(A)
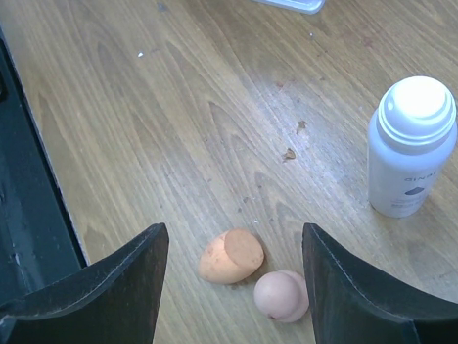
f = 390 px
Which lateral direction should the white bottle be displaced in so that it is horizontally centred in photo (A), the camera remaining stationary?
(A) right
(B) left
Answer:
B
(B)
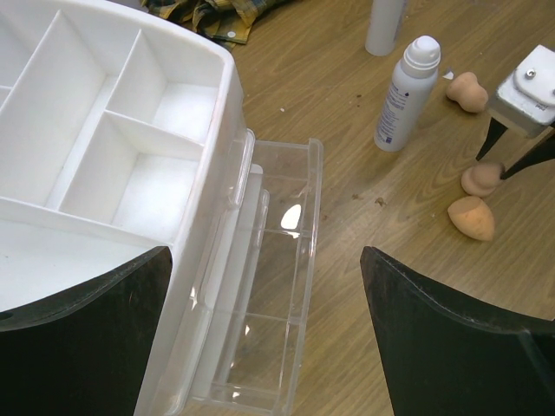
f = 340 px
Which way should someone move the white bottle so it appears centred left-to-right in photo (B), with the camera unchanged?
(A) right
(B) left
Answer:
B
